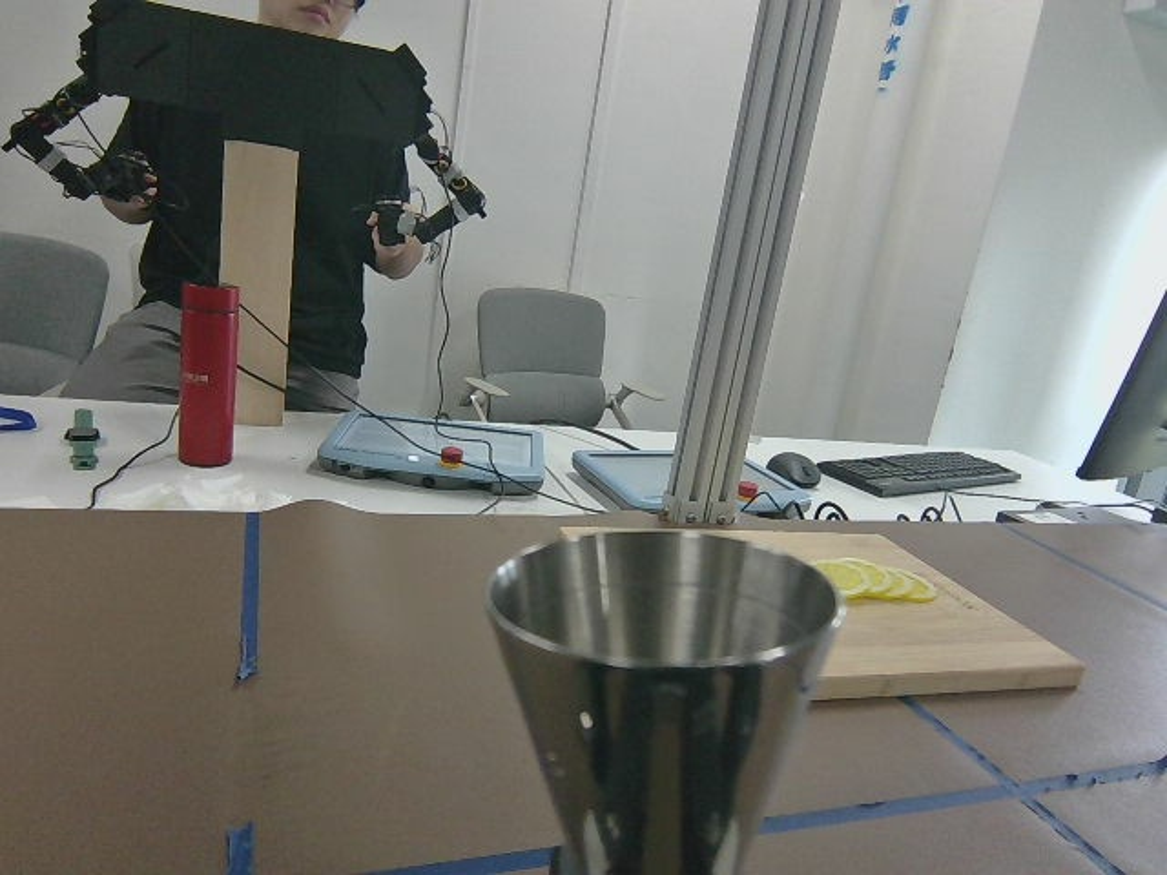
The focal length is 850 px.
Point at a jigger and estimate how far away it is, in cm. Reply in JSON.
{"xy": [622, 624], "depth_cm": 14.2}
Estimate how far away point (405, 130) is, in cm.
118.9
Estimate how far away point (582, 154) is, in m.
2.61
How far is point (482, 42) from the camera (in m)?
2.41
